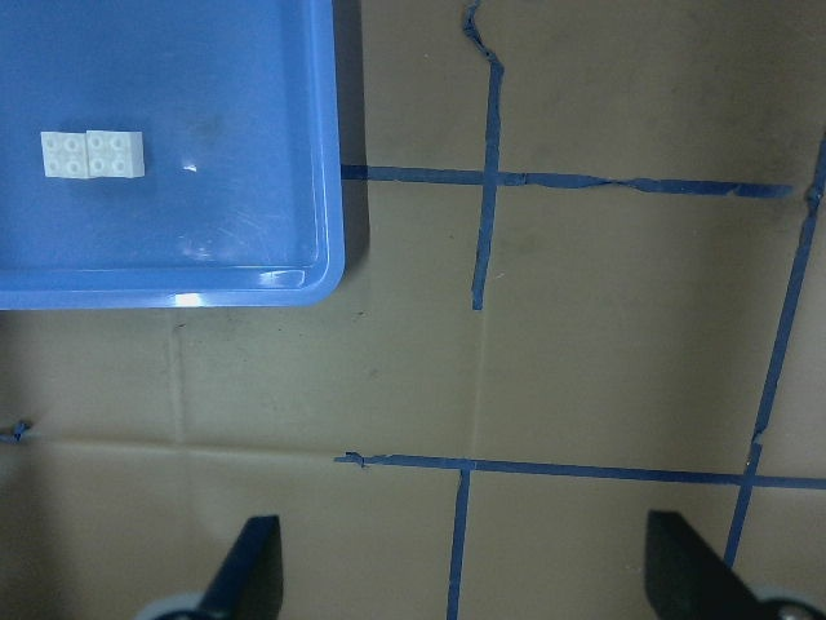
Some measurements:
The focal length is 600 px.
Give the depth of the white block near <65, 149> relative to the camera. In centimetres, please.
43.3 cm
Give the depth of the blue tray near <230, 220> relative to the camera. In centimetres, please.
46.3 cm
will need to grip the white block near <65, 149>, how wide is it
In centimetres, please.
3.3 cm
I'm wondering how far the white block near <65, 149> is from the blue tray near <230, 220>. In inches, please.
4.9 in
